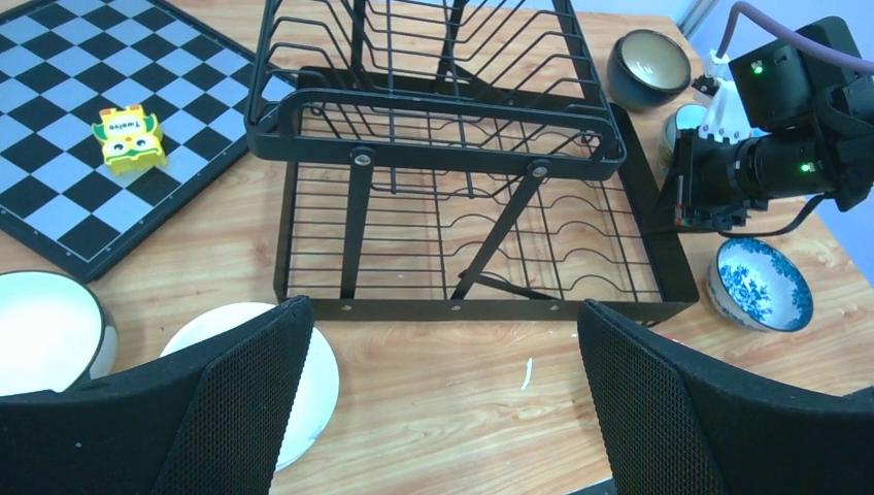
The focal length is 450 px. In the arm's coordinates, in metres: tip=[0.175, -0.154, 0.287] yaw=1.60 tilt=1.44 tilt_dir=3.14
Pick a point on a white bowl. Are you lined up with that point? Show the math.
White bowl: pixel (320, 381)
Going straight down, the gripper lands at: (371, 442)
Offset right in the picture ≈ -0.047 m
Offset up in the picture ≈ 0.028 m
Picture right, in the arm's axes = (cos(yaw), sin(yaw)) = (cos(1.60), sin(1.60)) = (-0.029, 1.000)
Picture up, in the arm's axes = (-sin(yaw), cos(yaw)) = (-1.000, -0.029)
Move = offset right · picture right + offset up · picture up = -0.047 · (-0.029, 1.000) + 0.028 · (-1.000, -0.029) = (-0.027, -0.048) m
Target = tip + move = (0.175, -0.154) + (-0.027, -0.048) = (0.148, -0.202) m
Distance to move = √((-0.027)² + (-0.048)²) = 0.055 m
Lined up (within 0.02 m)? 0.055 ≥ 0.02, so no
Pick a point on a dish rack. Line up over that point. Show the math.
Dish rack: pixel (463, 211)
Going straight down, the gripper lands at: (371, 442)
Offset right in the picture ≈ 0.079 m
Offset up in the picture ≈ 0.255 m
Picture right, in the arm's axes = (cos(yaw), sin(yaw)) = (cos(1.60), sin(1.60)) = (-0.029, 1.000)
Picture up, in the arm's axes = (-sin(yaw), cos(yaw)) = (-1.000, -0.029)
Move = offset right · picture right + offset up · picture up = 0.079 · (-0.029, 1.000) + 0.255 · (-1.000, -0.029) = (-0.257, 0.072) m
Target = tip + move = (0.175, -0.154) + (-0.257, 0.072) = (-0.082, -0.082) m
Distance to move = √((-0.257)² + 0.072²) = 0.267 m
Lined up already (within 0.02 m)? 0.267 ≥ 0.02, so no
